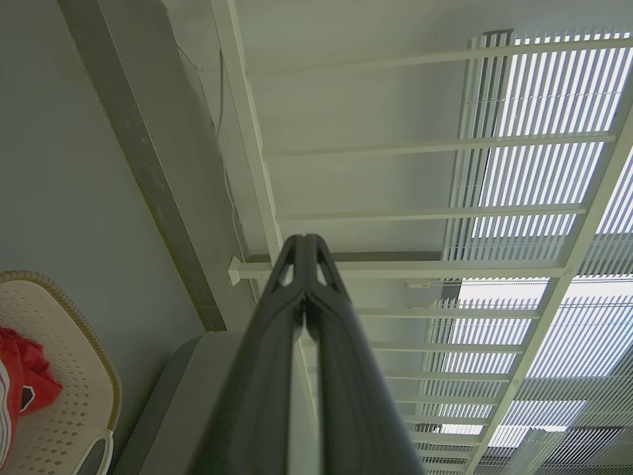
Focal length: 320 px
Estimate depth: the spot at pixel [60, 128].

48.6cm

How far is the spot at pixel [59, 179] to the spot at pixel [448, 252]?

101.5cm

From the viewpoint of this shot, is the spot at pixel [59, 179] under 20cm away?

nope

